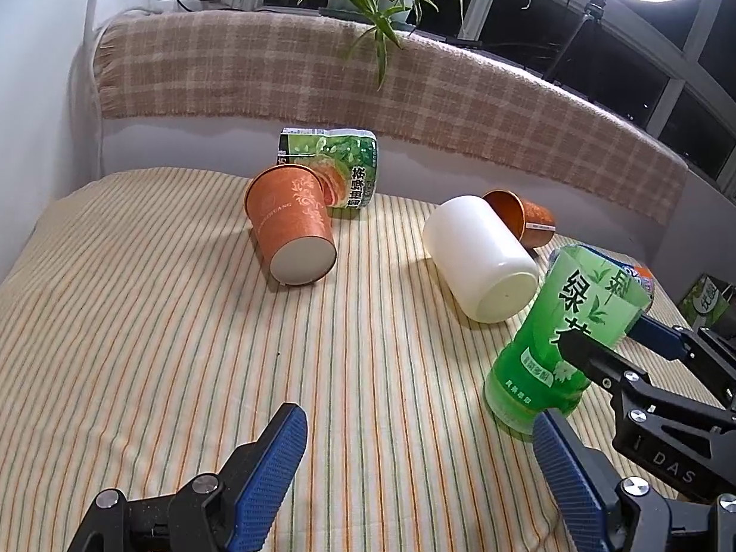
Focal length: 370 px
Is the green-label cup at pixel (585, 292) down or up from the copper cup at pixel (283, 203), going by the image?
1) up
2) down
2
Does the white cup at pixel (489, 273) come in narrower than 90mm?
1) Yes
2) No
1
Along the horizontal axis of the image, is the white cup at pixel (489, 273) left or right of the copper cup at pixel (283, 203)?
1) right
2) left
1
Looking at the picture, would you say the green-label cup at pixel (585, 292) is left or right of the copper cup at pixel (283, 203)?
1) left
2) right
2
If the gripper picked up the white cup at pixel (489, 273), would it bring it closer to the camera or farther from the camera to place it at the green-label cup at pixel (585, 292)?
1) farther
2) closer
2
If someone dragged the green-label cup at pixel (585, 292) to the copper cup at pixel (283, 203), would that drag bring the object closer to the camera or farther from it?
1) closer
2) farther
2
